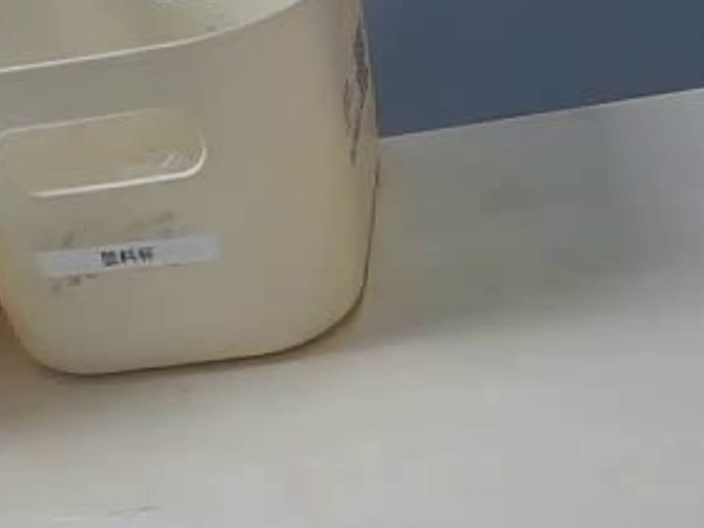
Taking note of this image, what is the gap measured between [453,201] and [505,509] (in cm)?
23.5

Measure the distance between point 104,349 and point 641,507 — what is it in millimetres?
231

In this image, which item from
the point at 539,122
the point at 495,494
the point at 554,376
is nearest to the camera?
the point at 495,494

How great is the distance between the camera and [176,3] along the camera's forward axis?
2.194 feet

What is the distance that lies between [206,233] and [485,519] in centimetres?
15.6

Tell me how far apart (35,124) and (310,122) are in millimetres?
101

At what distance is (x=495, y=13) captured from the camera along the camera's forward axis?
95.7cm

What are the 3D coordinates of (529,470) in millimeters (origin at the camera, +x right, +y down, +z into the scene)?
(61, 71, 415)

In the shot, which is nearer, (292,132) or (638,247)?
(292,132)

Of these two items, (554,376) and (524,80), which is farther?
(524,80)

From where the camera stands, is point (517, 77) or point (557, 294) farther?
point (517, 77)

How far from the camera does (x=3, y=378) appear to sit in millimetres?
538

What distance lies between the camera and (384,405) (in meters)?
0.47

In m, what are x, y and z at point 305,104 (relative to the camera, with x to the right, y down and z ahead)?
(-0.018, -0.060, 0.465)

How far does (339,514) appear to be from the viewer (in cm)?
41.4

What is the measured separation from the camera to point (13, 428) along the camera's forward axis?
503 mm

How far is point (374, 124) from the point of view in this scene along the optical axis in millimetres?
634

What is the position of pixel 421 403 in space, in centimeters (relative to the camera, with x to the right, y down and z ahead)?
(2.6, 5.3, 46.2)

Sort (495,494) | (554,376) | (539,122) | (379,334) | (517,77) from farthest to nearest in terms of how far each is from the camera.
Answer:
(517,77) → (539,122) → (379,334) → (554,376) → (495,494)

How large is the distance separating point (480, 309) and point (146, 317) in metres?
0.14

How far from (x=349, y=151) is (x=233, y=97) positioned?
0.08m

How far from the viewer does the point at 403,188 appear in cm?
62.8

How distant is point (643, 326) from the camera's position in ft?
1.57
